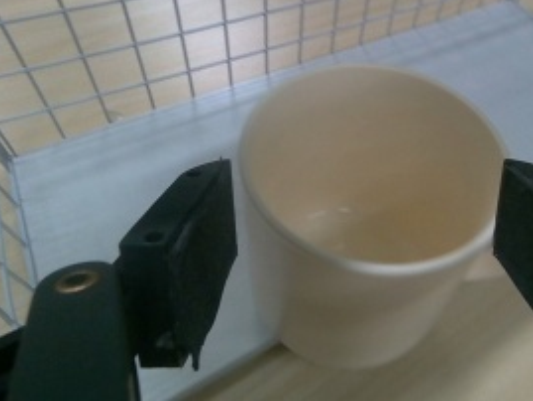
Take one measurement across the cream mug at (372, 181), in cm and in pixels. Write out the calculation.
True size ≈ 12.6 cm
Opposite edges: (372, 66), (372, 366)
Apparent size = 366 − 66 = 300 px
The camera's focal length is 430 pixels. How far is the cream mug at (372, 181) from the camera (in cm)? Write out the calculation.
Depth = focal length × true size ÷ apparent size = 430 × 12.6 ÷ 300 = 18.1 cm
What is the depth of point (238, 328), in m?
0.181
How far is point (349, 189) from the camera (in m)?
0.209
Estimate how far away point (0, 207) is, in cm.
22.6
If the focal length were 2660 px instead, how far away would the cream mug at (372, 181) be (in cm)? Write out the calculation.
Depth = focal length × true size ÷ apparent size = 2660 × 12.6 ÷ 300 = 111.7 cm
